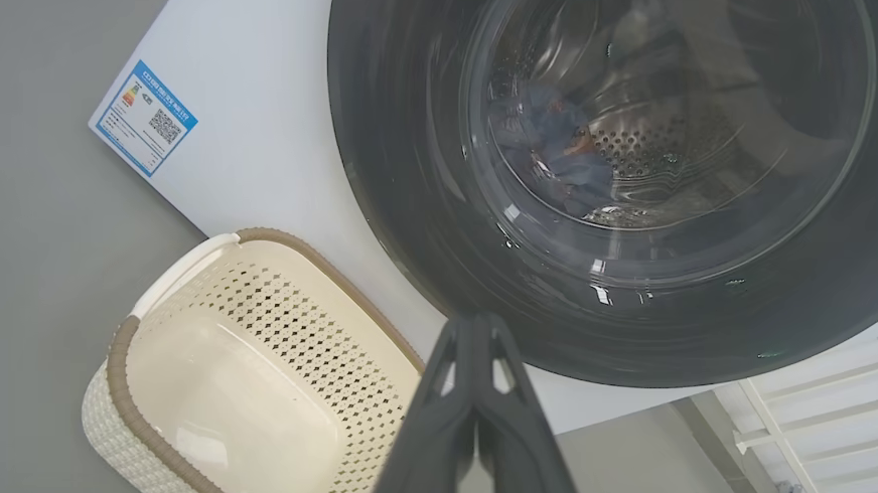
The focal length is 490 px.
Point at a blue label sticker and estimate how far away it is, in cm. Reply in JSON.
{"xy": [147, 123], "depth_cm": 45.1}
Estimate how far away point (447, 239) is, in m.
0.417
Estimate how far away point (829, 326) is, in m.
0.375
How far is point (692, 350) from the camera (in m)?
0.419
